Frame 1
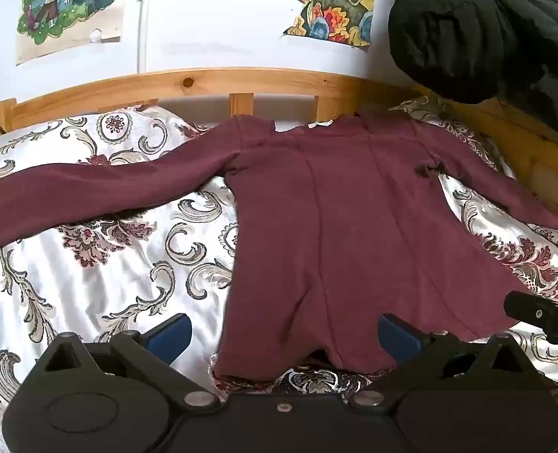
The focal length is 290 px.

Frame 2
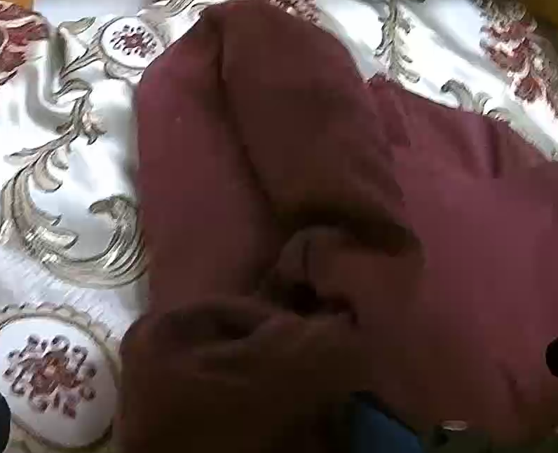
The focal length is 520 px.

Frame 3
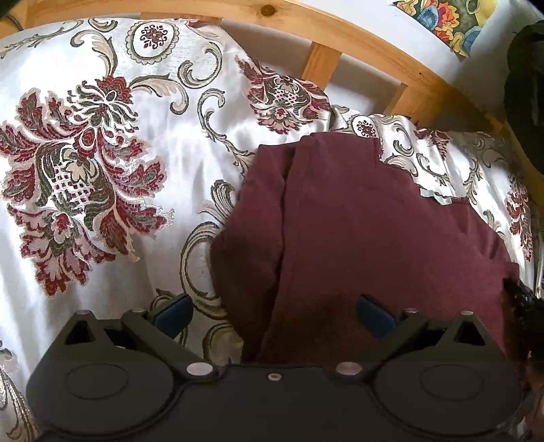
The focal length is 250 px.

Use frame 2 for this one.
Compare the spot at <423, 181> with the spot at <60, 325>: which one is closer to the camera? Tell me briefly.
The spot at <60, 325>.

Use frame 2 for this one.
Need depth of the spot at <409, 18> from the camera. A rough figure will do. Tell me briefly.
0.45 m.

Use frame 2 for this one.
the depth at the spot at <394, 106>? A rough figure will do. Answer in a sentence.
The camera is 0.36 m from the spot at <394, 106>.

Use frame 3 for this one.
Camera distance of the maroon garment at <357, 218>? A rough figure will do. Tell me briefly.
Depth: 0.24 m.

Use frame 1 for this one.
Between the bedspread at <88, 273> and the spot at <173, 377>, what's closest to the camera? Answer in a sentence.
The spot at <173, 377> sits closer.

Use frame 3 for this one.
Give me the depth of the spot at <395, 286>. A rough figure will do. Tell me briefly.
Maybe 0.22 m.

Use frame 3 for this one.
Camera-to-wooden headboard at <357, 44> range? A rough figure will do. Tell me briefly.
Roughly 0.30 m from the viewpoint.

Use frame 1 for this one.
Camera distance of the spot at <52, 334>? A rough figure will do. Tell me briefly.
Roughly 0.18 m from the viewpoint.

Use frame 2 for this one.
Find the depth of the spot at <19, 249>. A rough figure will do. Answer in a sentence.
It's roughly 0.23 m from the lens.

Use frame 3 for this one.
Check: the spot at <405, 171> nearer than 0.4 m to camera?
Yes

